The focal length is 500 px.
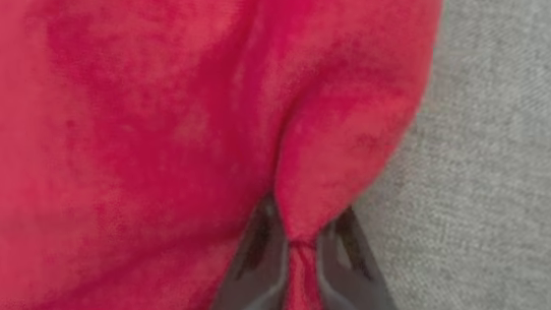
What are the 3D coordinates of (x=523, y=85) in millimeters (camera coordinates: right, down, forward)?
(57, -16, 111)

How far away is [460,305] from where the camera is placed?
9.9 cm

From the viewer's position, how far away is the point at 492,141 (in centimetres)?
10.8

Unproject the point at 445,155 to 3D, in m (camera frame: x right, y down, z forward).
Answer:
(0.038, 0.000, 0.108)

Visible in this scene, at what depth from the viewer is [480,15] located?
0.114 meters

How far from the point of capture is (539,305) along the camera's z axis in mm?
99

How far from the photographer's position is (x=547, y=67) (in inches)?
4.39

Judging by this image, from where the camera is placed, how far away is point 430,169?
0.107 m

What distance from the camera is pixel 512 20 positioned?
114mm

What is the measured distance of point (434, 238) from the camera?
0.103 m

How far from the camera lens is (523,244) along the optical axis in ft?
0.337
